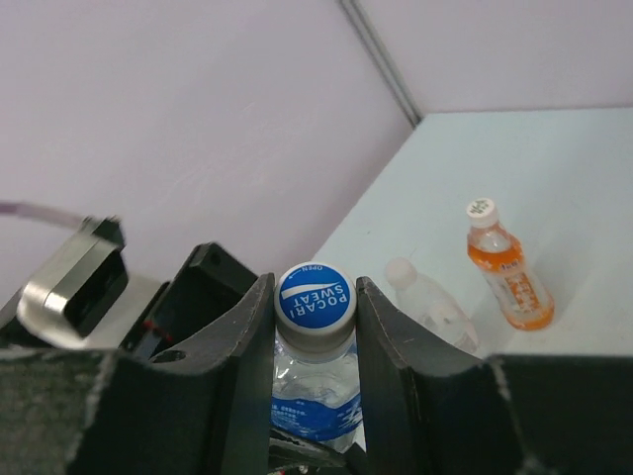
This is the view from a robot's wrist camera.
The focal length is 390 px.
Depth-wise, how much farther is the spot at pixel <562, 231> than the cap at <314, 293>?
[1] 37 inches
[2] 17 inches
2
Of the spot at pixel <228, 376> and the spot at pixel <518, 176>, which lies nearer to the camera?
[1] the spot at pixel <518, 176>
[2] the spot at pixel <228, 376>
2
The spot at pixel <71, 270>: less than 5.2 inches from camera?
[1] Yes
[2] No
2
What distance separates the spot at pixel <585, 146> from the camera?
[1] 38 inches
[2] 25 inches
2
Give the depth of the spot at pixel <430, 341> relative to the camera.
[1] 29 inches
[2] 7 inches
[3] 14 inches
[4] 3 inches
4
For this image, determine the depth of the spot at pixel <489, 226>.
[1] 5 inches
[2] 28 inches
[3] 9 inches
[4] 16 inches
4
